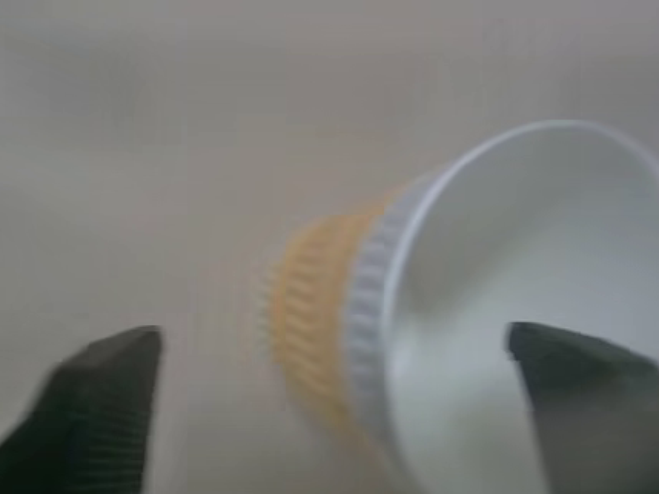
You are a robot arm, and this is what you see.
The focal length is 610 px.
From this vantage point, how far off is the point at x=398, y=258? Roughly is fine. That's 10 cm.
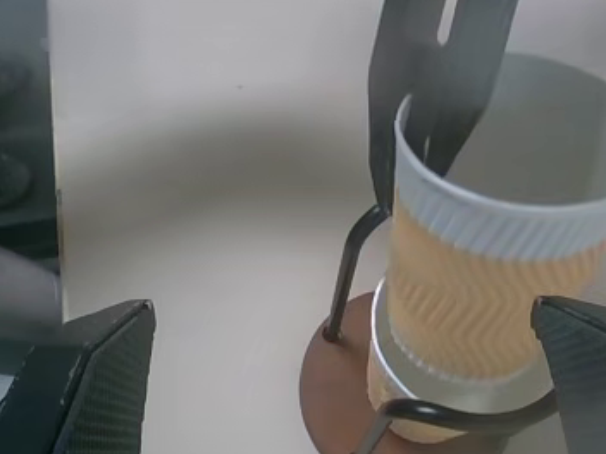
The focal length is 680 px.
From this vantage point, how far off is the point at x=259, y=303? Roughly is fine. That's 35 cm.
